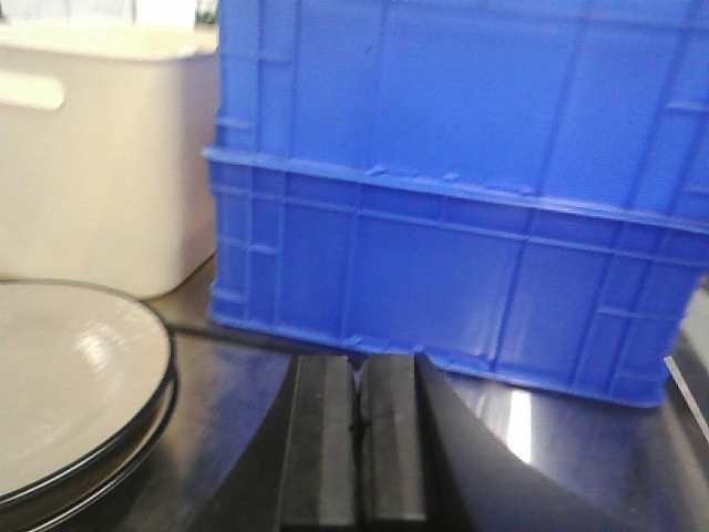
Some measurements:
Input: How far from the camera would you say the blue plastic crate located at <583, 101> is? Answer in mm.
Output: Roughly 395 mm.
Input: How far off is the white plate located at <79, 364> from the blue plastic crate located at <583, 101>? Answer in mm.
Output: Roughly 396 mm.
